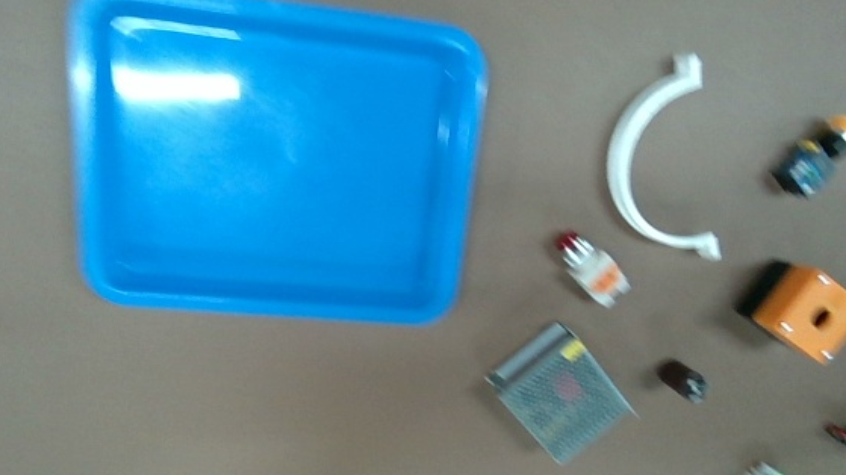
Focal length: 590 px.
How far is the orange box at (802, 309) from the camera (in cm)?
56.7
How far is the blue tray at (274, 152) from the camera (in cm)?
49.8
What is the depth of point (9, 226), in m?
0.51
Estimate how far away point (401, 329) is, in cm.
59.5
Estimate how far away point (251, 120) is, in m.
0.52
